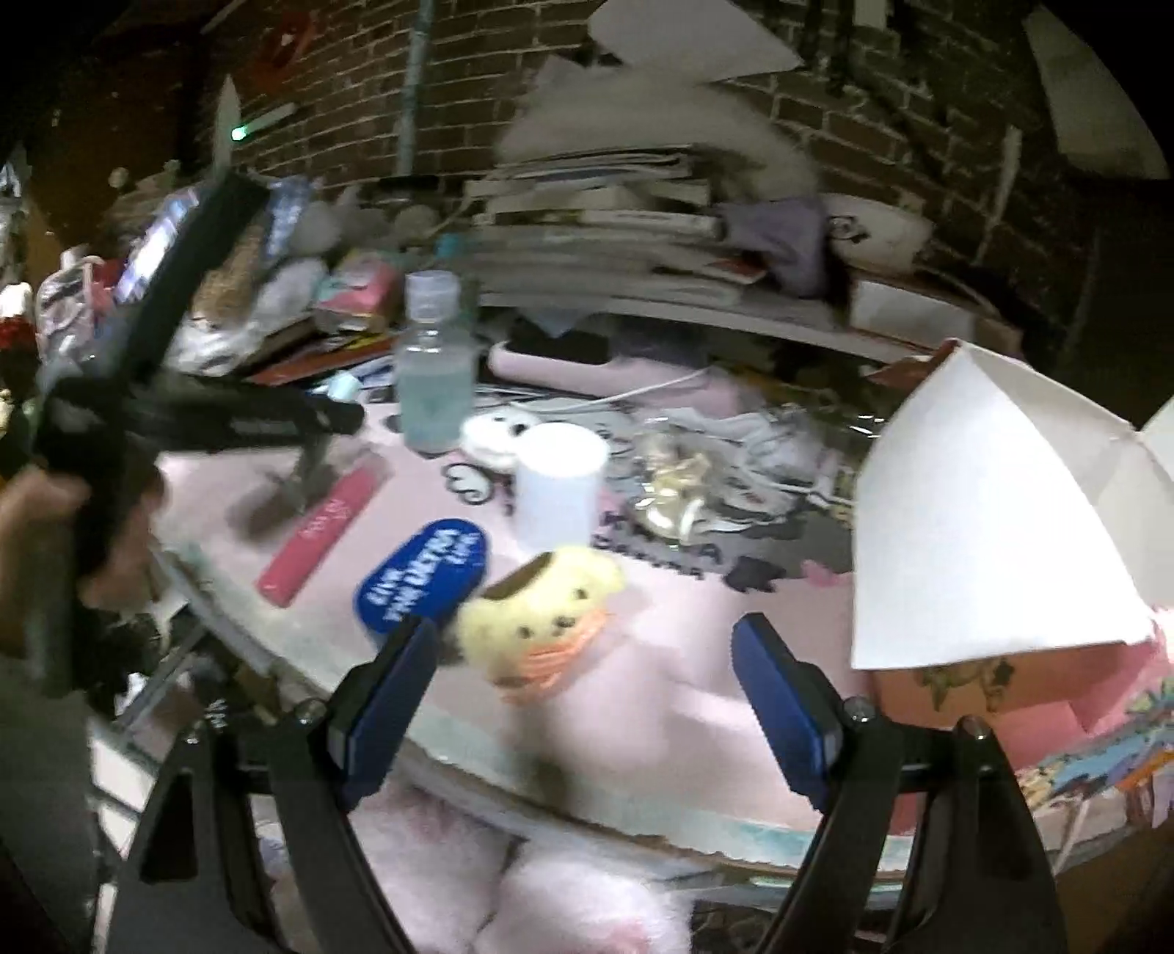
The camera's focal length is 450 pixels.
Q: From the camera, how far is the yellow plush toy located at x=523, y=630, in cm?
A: 15.1 centimetres.
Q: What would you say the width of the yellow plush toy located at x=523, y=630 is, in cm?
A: 3.9 centimetres.
